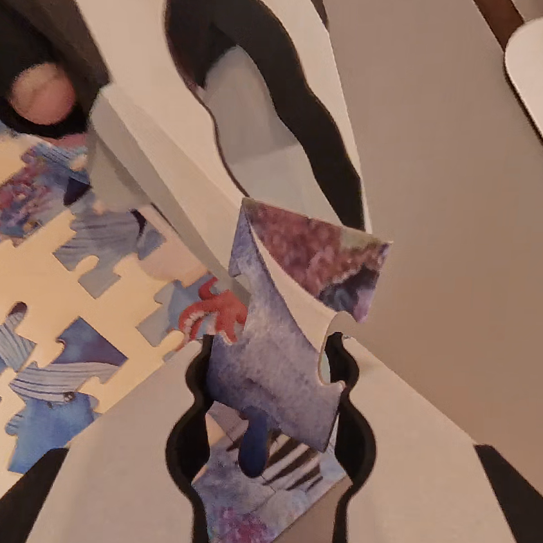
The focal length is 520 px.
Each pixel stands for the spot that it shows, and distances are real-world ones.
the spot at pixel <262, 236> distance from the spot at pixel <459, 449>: 5.8 centimeters.
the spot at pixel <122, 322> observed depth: 25.3 centimeters.
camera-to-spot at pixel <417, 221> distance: 27.7 centimeters.
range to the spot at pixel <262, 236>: 11.3 centimeters.
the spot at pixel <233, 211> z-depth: 14.3 centimeters.
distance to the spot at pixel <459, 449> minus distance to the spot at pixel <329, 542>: -11.7 centimeters.
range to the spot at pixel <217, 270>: 14.8 centimeters.
